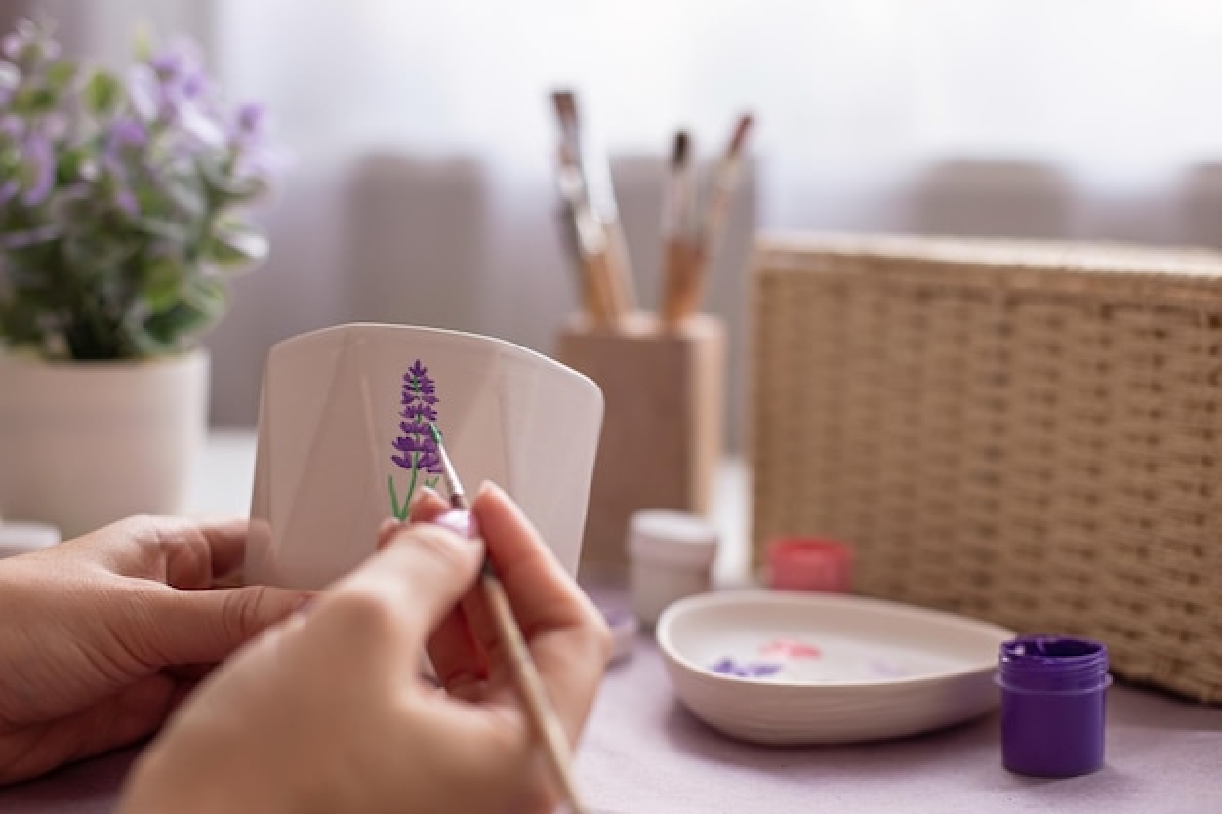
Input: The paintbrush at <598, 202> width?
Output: 11 millimetres
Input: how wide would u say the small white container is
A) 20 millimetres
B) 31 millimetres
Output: B
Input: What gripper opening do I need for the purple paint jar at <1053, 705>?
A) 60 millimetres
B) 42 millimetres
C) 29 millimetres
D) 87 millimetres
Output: C
